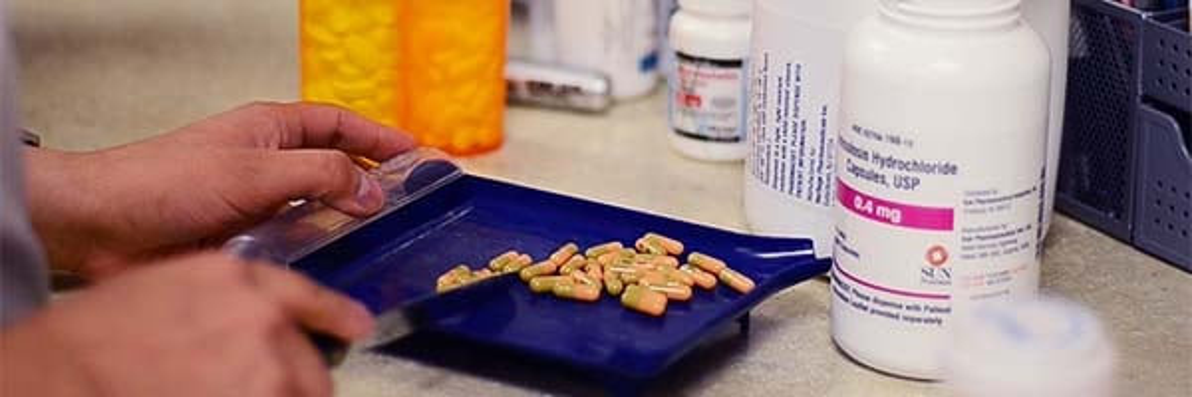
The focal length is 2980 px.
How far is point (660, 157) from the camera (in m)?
1.307
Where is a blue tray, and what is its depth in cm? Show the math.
Pixel: (529, 314)
Edge pixels: (295, 263), (823, 270)
Apparent size = √((823 - 295)² + (270 - 263)²) = 528 px
Actual size ≈ 20.1 cm
Depth = focal length · actual size / apparent size = 2980 · 20.1 / 528 = 113.4 cm
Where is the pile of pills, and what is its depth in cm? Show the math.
Pixel: (610, 272)
Edge pixels: (440, 276), (753, 284)
Apparent size = √((753 - 440)² + (284 - 276)²) = 313 px
Actual size ≈ 11.8 cm
Depth = focal length · actual size / apparent size = 2980 · 11.8 / 313 = 112.3 cm
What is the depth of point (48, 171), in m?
1.142
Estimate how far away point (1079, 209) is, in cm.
124.0
